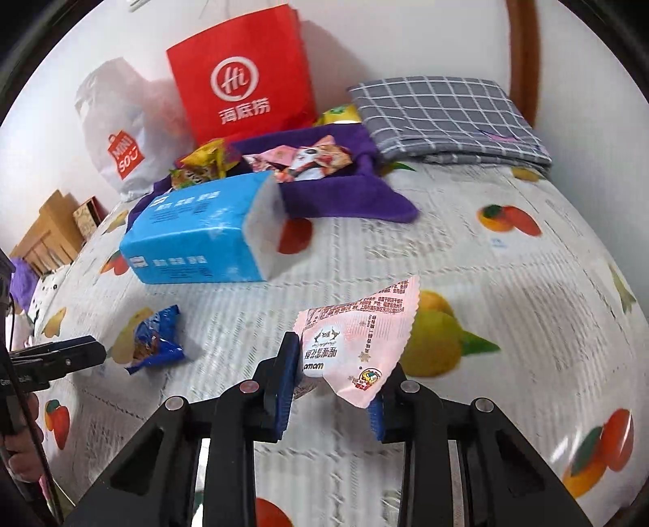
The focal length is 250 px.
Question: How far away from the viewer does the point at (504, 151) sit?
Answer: 27.4 cm.

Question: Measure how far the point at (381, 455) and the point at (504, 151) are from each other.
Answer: 40.4 cm.

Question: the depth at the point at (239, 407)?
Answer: 6.7 cm.

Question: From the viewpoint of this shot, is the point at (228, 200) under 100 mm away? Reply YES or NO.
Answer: NO.

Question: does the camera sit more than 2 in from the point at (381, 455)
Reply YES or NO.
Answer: YES.

